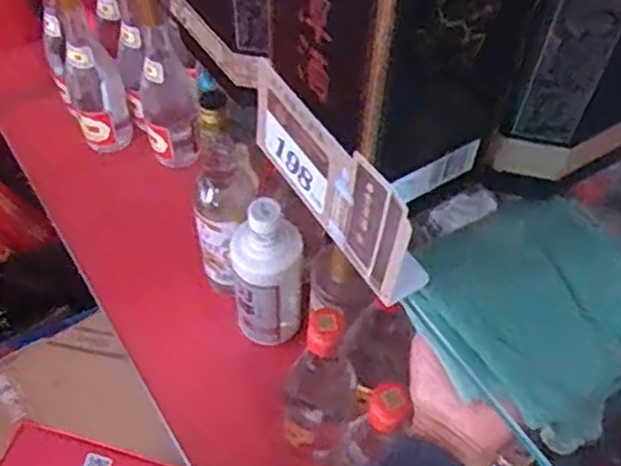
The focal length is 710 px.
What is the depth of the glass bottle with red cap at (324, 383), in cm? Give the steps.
Edges: (319, 308), (319, 459)
Physical span ≈ 13.9 cm
Span in the image = 459 - 308 = 151 px
Depth = focal length · physical span / span in the image = 710 · 13.9 / 151 = 65.4 cm
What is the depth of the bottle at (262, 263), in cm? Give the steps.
Edges: (266, 197), (266, 347)
Physical span ≈ 16.0 cm
Span in the image = 347 - 197 = 150 px
Depth = focal length · physical span / span in the image = 710 · 16.0 / 150 = 75.7 cm
